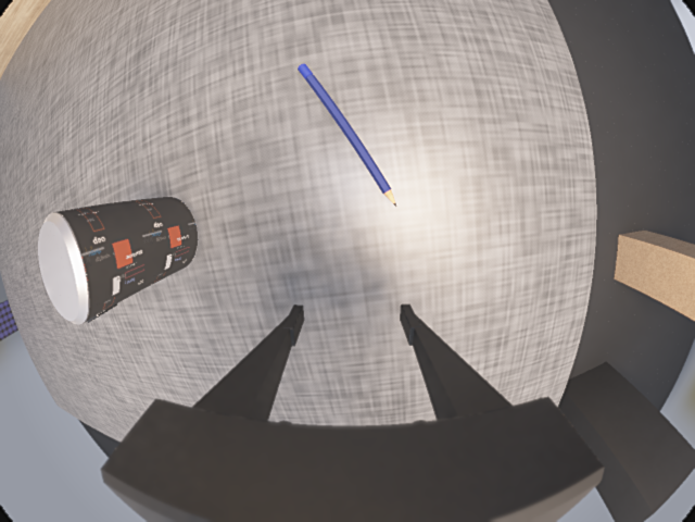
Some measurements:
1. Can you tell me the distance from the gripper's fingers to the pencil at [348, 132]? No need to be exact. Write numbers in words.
one hundred twenty-one millimetres
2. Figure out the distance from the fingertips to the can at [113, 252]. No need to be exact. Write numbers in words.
one hundred forty-eight millimetres
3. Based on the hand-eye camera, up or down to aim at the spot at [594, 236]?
up
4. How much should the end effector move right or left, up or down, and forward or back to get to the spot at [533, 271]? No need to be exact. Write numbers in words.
right: one hundred sixty millimetres, then up: sixteen millimetres, then forward: thirty-five millimetres
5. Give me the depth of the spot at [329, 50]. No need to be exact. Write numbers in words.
one hundred fifty-six millimetres
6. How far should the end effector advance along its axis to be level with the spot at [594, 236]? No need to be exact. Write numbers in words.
thirty-two millimetres
